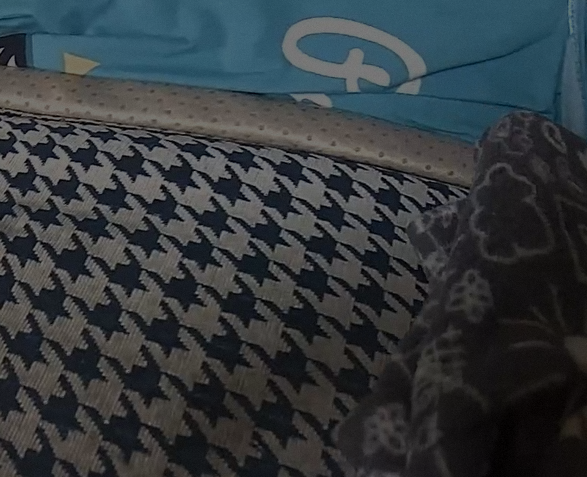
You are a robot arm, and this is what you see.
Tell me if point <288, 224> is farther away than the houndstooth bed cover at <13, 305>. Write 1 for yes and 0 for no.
1
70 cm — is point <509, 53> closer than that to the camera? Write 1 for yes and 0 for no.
1
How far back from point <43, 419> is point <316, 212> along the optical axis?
9.4 cm
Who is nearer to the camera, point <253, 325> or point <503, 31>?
point <253, 325>
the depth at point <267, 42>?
32.4 cm
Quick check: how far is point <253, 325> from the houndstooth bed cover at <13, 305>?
9.9 cm
